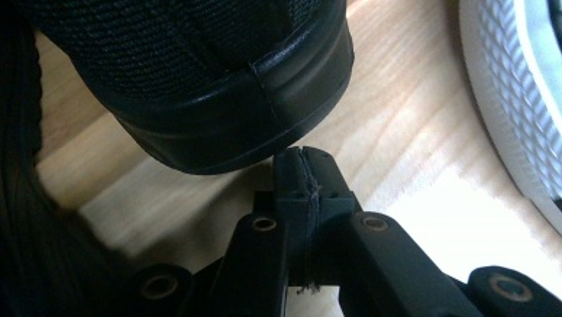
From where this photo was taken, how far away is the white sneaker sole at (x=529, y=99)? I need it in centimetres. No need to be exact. Estimated at 10 cm.
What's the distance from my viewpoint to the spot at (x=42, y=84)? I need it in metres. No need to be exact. About 0.13 m from the camera.
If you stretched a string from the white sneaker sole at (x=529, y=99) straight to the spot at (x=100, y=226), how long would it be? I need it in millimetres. ~156 mm
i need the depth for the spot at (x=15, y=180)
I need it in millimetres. I'd estimate 114 mm.
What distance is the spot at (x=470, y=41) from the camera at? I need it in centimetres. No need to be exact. It's about 11 cm away.
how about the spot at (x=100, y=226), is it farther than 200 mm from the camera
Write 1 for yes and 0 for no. 0
